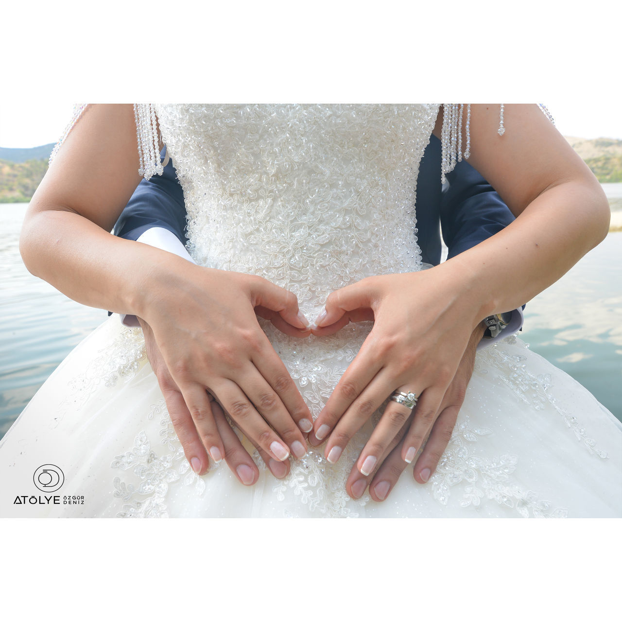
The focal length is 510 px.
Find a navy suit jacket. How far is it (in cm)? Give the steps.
Position in the image: (435, 204)
Endpoints: (124, 211), (506, 208)
Apparent size = √((506 − 124)² + (211 − 208)²) = 382 px
Physical size ≈ 42.0 cm
Depth = focal length × physical size ÷ apparent size = 510 × 42.0 ÷ 382 = 56.1 cm
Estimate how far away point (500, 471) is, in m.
0.403
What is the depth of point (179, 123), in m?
0.452
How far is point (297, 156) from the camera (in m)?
0.443
